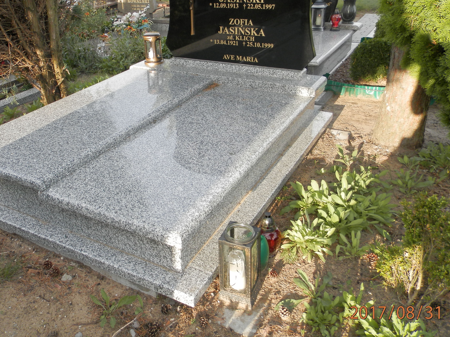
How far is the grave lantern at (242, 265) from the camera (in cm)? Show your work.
Endpoints: (239, 222), (240, 309)
Physical size ≈ 33.6 cm
Size in pixels = √((240 - 239)² + (309 - 222)²) = 87 px
Focal length ≈ 430 px
Depth = focal length · physical size / size in pixels = 430 · 33.6 / 87 = 166.1 cm
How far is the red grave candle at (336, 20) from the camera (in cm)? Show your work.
Endpoints: (336, 9), (336, 31)
Physical size ≈ 26.3 cm
Size in pixels = 31 - 9 = 22 px
Depth = focal length · physical size / size in pixels = 430 · 26.3 / 22 = 514.0 cm
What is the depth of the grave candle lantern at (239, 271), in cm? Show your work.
Endpoints: (240, 222), (243, 309)
Physical size ≈ 33.6 cm
Size in pixels = √((243 - 240)² + (309 - 222)²) = 87 px
Depth = focal length · physical size / size in pixels = 430 · 33.6 / 87 = 166.1 cm
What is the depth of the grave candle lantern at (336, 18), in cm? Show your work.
Endpoints: (335, 9), (335, 31)
Physical size ≈ 26.3 cm
Size in pixels = 31 - 9 = 22 px
Depth = focal length · physical size / size in pixels = 430 · 26.3 / 22 = 514.0 cm
